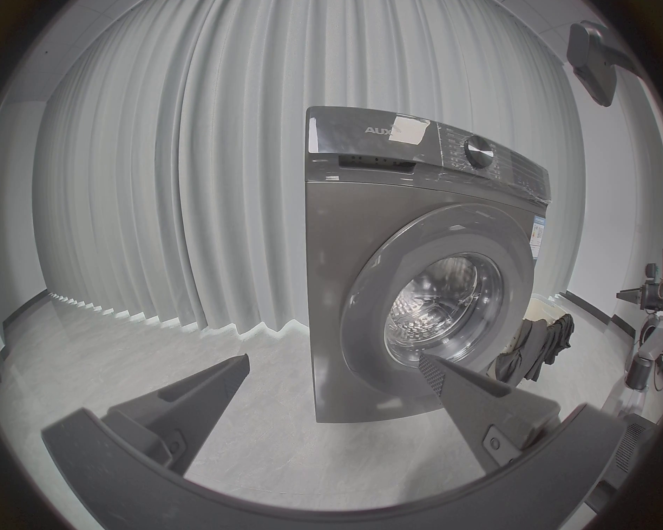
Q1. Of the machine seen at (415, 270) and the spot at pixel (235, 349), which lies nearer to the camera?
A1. The machine seen at (415, 270).

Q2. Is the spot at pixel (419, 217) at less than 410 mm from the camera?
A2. Yes.

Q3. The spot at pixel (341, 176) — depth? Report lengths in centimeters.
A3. About 25.9 cm.

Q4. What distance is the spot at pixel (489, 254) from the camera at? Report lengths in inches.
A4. About 11.4 in.

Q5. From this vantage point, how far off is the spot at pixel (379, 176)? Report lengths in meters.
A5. About 0.258 m.

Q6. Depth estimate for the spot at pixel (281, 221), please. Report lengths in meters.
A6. About 0.804 m.

